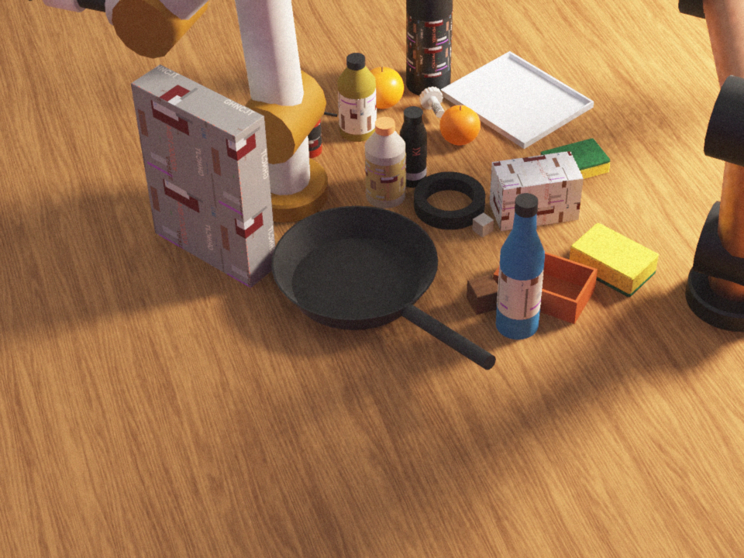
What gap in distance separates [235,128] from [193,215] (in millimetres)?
214

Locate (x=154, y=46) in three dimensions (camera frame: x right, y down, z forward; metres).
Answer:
(-0.313, -0.335, 2.047)

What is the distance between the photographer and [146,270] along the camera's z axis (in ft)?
6.90

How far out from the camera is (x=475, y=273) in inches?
82.13

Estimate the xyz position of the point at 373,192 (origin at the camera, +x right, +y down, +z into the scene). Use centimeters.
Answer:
(0.3, -13.2, 218.0)

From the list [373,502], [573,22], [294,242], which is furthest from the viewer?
[573,22]

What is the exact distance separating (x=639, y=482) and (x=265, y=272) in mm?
629

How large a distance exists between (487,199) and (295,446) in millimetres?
562

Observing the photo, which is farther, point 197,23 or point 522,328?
point 197,23

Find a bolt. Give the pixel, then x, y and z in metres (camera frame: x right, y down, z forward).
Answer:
(432, 101), at (0.100, -0.294, 2.347)

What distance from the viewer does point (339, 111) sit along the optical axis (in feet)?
7.55

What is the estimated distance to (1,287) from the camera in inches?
81.91

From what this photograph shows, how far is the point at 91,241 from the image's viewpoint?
7.055 feet

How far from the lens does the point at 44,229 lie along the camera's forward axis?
2.17 m

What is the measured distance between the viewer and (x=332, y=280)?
207.4 cm

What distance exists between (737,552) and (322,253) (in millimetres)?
747

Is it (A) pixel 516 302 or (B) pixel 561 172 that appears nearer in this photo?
(A) pixel 516 302

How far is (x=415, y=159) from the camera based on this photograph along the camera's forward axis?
86.20 inches
